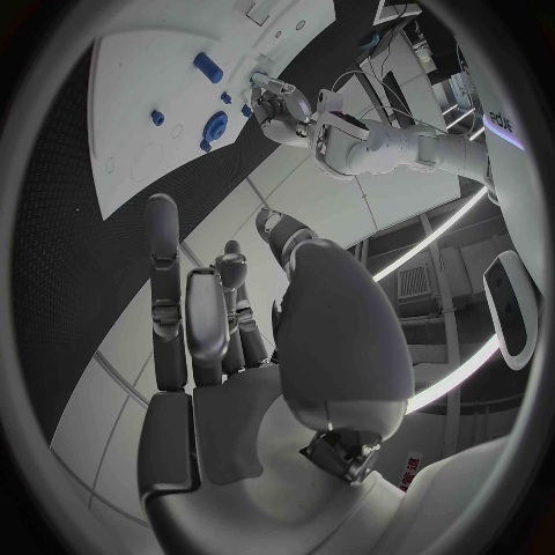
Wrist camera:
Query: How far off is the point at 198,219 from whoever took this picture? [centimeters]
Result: It's 80.6cm away.
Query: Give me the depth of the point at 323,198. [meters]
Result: Roughly 1.586m from the viewpoint.
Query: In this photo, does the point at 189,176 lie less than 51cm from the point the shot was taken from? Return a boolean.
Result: true
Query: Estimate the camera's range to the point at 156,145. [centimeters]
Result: 16.6cm, roughly.
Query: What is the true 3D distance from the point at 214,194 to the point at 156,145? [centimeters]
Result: Roughly 61.2cm in a straight line.
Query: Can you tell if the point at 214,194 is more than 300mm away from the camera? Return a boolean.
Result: true
